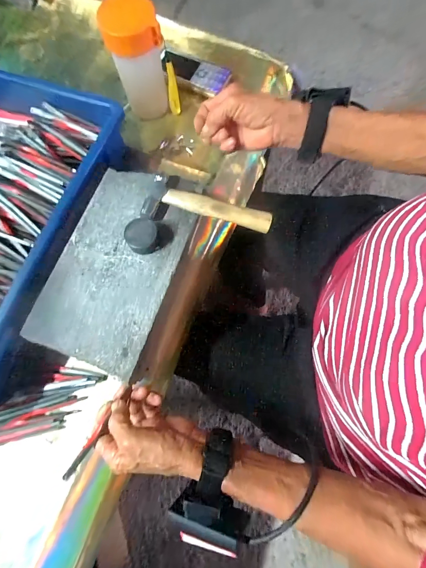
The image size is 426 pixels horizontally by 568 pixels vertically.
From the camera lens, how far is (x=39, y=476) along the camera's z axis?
0.32 m

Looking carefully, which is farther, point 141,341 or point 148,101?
point 148,101

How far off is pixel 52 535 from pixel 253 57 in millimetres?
715

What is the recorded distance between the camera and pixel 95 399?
0.35 m

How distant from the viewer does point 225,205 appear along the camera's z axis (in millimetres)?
339

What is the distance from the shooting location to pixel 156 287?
1.070ft

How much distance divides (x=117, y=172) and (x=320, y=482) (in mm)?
401

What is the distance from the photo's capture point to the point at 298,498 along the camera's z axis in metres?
0.24

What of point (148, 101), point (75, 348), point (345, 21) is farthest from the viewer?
point (345, 21)

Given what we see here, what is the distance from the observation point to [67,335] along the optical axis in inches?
12.30

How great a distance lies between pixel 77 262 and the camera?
1.100ft

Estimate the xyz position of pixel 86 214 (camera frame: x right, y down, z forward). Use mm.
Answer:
(-154, -85, 353)

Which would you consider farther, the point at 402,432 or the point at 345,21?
the point at 345,21

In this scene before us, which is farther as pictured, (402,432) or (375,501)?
(375,501)

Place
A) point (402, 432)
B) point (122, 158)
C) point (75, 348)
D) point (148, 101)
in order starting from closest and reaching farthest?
point (402, 432) → point (75, 348) → point (122, 158) → point (148, 101)

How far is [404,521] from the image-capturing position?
0.22 metres

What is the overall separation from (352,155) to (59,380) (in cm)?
43.5

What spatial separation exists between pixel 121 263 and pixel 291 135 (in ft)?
0.81

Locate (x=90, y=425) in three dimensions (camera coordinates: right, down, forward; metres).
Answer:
(-0.142, 0.165, 0.337)

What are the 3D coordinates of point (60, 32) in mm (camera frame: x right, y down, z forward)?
(-269, -443, 510)

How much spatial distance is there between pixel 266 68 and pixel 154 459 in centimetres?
59.4

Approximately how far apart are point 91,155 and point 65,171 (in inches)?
1.54

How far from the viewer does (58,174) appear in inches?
14.67
